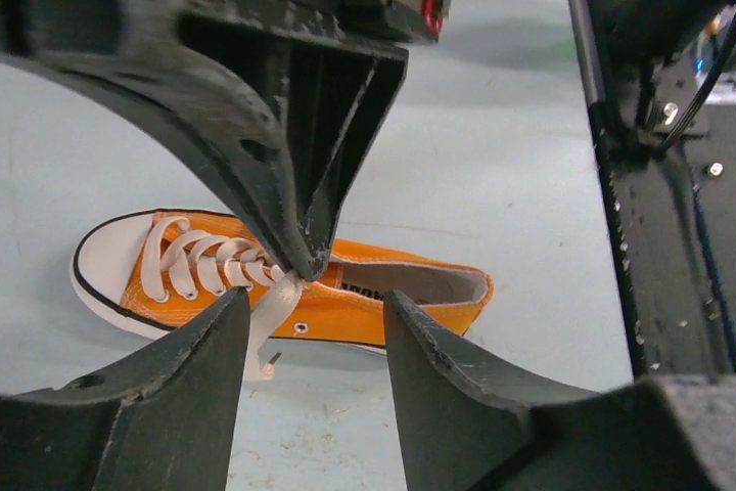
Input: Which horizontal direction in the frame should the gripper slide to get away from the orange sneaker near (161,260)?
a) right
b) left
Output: a
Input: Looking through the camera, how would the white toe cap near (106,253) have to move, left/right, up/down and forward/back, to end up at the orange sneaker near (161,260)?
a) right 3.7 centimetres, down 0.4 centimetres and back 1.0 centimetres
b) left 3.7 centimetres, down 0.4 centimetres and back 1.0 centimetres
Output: a
